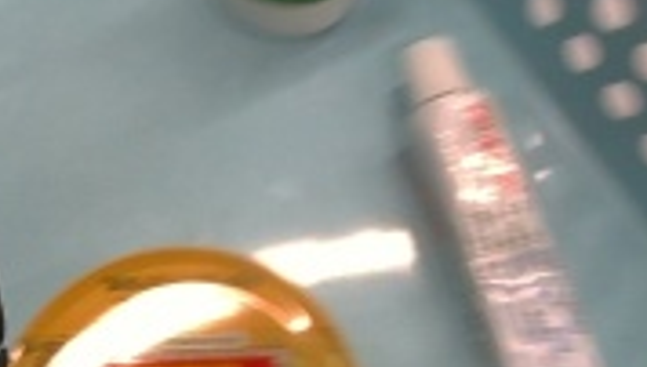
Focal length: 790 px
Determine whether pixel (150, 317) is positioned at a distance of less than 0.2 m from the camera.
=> Yes
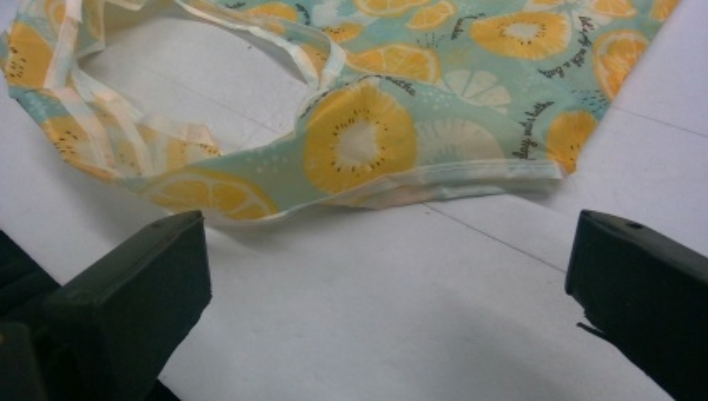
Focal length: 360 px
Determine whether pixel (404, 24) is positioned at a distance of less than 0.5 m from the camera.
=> Yes
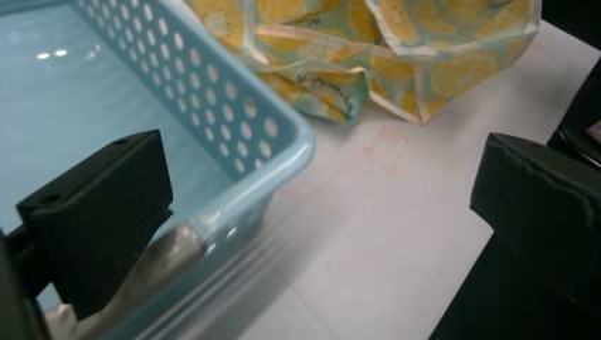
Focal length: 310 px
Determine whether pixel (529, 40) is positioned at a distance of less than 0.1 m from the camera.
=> No
